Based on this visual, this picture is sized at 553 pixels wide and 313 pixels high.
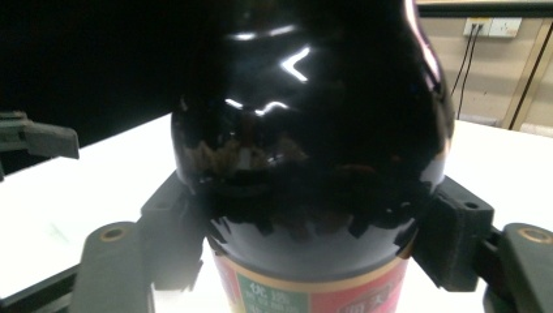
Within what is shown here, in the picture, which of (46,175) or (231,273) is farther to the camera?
(46,175)

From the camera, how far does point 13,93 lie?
1.414 ft

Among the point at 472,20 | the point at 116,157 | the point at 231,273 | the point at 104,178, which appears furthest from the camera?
the point at 472,20

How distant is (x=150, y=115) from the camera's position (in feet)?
1.82

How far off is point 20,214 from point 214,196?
0.34 metres

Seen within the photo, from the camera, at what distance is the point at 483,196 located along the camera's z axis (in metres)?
0.26

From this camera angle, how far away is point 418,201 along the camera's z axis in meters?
0.06

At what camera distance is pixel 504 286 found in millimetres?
62

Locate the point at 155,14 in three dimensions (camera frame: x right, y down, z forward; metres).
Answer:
(-0.223, -0.266, 0.525)

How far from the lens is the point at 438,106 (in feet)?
0.18

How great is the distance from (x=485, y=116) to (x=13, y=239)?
158.6cm

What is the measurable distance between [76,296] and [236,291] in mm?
40

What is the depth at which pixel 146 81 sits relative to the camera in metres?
0.54

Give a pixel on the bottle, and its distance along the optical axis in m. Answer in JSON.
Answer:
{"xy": [307, 131], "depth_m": 0.049}

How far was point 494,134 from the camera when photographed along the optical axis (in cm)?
38.1

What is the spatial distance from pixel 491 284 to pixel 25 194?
41.8cm

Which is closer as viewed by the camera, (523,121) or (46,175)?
(46,175)

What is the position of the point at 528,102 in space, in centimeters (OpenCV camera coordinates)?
(103.7, -22.4, 114.9)
